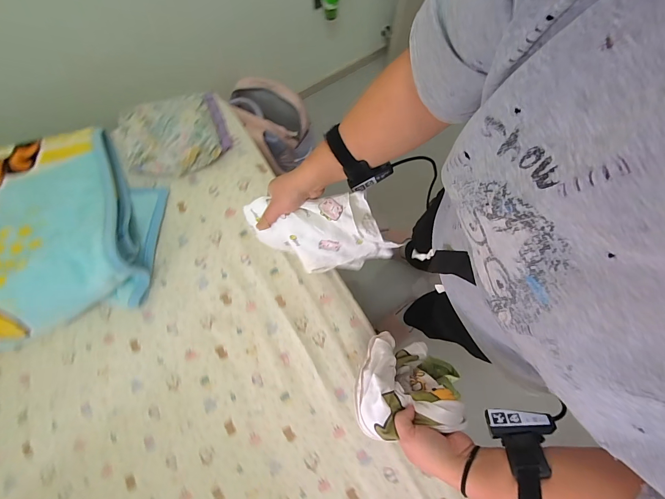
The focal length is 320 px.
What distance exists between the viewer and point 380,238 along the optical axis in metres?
0.483

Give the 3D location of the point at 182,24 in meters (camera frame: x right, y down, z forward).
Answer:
(-0.506, -0.760, 1.081)

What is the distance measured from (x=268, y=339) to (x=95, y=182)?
0.512 meters

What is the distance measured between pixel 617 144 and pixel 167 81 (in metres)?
1.460

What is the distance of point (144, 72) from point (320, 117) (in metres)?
0.691

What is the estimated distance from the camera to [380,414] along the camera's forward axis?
16.18 inches

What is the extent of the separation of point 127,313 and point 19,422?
0.950 ft

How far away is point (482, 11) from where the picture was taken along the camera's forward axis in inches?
8.02

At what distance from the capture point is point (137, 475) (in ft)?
2.096

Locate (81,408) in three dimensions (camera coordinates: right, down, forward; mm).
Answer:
(-523, 331, 666)

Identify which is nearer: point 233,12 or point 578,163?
point 578,163

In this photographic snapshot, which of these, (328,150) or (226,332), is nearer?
(328,150)

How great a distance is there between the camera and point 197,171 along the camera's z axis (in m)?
0.792

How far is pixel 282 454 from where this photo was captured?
65.2 centimetres

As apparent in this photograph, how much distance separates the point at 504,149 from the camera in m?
0.220

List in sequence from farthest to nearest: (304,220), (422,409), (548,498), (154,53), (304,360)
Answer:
1. (154,53)
2. (304,360)
3. (304,220)
4. (422,409)
5. (548,498)

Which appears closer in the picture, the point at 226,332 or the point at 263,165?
the point at 226,332

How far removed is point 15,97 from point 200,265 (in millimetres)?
870

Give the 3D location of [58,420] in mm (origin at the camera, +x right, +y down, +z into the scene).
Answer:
(-568, 354, 663)

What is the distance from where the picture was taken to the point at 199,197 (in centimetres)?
78.3

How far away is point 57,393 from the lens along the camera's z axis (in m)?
0.674

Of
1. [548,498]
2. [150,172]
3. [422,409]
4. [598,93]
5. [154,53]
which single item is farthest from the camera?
[154,53]

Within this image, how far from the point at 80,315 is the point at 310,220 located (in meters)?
0.569
